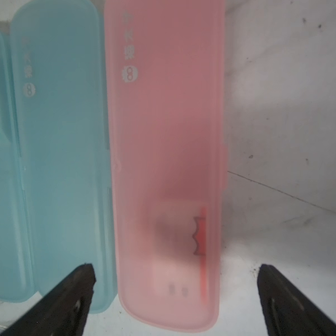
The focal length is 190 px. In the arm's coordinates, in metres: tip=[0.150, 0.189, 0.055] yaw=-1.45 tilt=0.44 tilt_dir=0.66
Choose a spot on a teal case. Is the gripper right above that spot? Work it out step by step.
Teal case: pixel (60, 145)
Spot straight below the gripper: (189, 246)
Gap right in the picture ≈ -0.100 m
Gap up in the picture ≈ 0.062 m
Picture right, in the arm's axes = (cos(yaw), sin(yaw)) = (cos(-1.45), sin(-1.45)) = (0.121, -0.993)
Picture up, in the arm's axes = (-sin(yaw), cos(yaw)) = (0.993, 0.121)
Move = gap right * picture right + gap up * picture up = -0.100 * (0.121, -0.993) + 0.062 * (0.993, 0.121) = (0.049, 0.107) m
Target = tip + move = (0.150, 0.189) + (0.049, 0.107) = (0.199, 0.296) m
Distance to move = sqrt(0.049^2 + 0.107^2) = 0.118 m
Lined up (within 0.02 m)? 0.118 >= 0.02, so no
